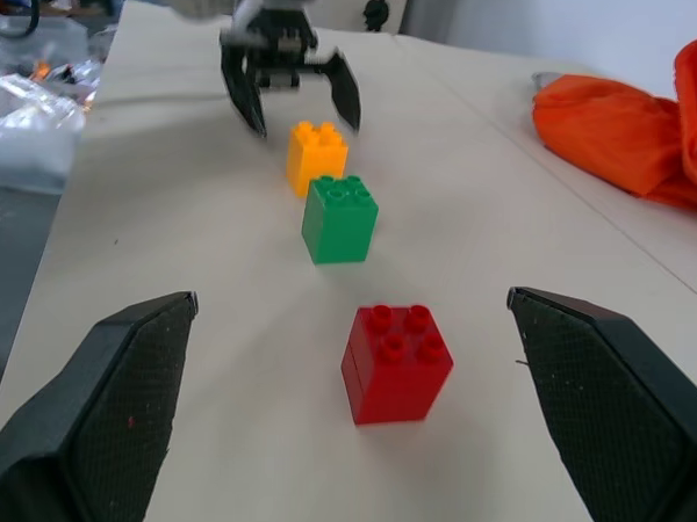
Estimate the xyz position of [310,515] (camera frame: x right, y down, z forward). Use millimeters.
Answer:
(-13, 90, 158)

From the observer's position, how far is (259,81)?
1.116 feet

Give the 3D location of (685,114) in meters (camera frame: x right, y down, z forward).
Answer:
(0.302, -0.132, 0.416)

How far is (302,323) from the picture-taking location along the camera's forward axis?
0.230 metres

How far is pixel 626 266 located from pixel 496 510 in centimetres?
23.6

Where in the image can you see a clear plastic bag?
(22,100)

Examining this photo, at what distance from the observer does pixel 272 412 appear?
18.8cm

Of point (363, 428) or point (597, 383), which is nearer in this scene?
point (597, 383)

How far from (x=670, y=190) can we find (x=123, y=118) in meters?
0.497

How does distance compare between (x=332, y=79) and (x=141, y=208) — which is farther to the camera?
(x=332, y=79)

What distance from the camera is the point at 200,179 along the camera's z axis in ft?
1.029

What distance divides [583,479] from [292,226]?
0.237 metres

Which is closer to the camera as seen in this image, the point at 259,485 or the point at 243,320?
the point at 259,485

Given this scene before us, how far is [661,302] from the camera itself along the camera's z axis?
1.002ft

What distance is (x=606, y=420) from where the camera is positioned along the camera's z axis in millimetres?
71

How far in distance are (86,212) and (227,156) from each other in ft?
0.374

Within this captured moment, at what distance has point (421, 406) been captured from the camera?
19.0cm

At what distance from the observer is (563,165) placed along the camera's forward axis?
0.473 m
